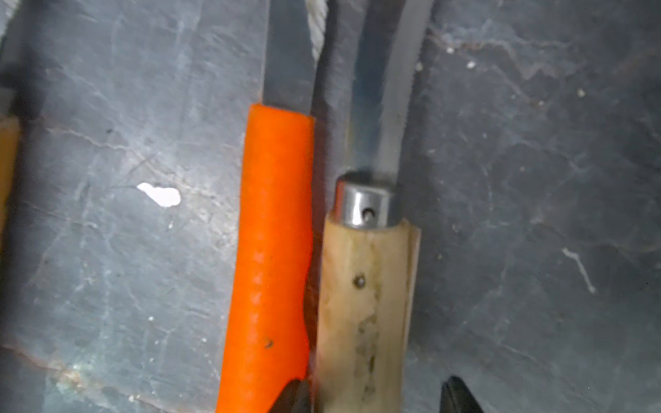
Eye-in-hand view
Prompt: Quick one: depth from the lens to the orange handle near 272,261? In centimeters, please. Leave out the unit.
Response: 9.2

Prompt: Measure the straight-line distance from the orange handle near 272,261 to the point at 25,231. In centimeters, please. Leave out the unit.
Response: 7.5

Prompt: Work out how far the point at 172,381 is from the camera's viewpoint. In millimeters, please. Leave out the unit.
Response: 121

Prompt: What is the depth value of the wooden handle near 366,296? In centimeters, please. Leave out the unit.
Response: 8.1

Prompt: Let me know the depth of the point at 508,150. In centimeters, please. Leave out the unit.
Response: 8.8

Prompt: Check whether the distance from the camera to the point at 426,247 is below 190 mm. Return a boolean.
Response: True

